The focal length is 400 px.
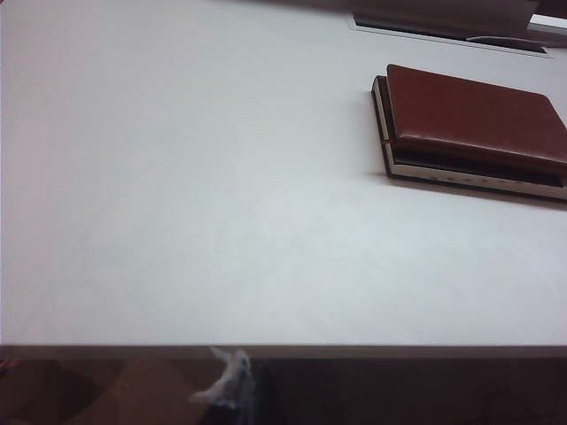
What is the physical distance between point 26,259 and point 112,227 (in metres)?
0.07

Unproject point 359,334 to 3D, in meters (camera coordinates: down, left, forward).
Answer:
(0.094, -0.053, 0.312)

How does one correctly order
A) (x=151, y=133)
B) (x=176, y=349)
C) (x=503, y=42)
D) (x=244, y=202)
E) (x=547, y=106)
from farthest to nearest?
(x=503, y=42)
(x=547, y=106)
(x=151, y=133)
(x=244, y=202)
(x=176, y=349)

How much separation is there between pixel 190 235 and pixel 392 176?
0.23 meters

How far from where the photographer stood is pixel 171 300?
12.01 inches

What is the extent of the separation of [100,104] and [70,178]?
11.5cm

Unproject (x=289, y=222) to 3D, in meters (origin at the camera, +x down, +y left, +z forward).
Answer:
(0.009, 0.002, 0.376)

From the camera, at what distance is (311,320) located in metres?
0.31

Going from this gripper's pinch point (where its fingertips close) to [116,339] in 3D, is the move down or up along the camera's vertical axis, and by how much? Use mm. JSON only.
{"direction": "down", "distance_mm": 49}

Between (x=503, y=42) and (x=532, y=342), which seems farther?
(x=503, y=42)

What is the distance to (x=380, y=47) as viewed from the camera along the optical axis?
64.9cm

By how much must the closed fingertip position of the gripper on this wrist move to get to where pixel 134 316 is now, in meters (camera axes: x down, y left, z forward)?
(0.037, 0.104, 0.198)

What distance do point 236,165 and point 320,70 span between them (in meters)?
0.24

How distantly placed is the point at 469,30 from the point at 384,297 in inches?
25.32

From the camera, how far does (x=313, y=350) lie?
0.997ft

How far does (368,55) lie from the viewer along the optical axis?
2.047 ft

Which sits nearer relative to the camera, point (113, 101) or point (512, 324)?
point (512, 324)

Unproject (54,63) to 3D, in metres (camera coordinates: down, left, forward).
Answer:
(-0.178, 0.281, 0.478)

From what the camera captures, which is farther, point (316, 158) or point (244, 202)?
point (316, 158)

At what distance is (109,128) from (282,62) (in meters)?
0.26

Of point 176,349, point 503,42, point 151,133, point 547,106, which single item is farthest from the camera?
point 503,42

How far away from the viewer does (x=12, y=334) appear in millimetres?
271

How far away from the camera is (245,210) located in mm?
377

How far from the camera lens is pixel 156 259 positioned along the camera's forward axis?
32.7cm

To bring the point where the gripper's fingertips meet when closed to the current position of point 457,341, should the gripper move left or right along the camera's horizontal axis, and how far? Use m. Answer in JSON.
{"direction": "right", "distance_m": 0.142}

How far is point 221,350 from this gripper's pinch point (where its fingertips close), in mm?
211

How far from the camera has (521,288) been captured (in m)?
0.37
